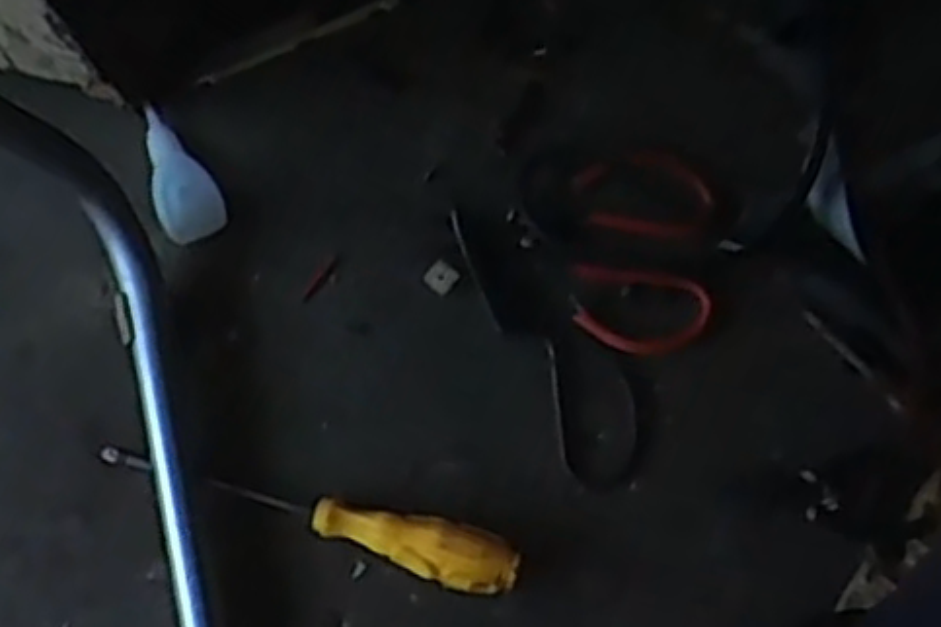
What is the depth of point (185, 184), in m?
0.645
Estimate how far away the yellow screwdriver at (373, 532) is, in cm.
61.1
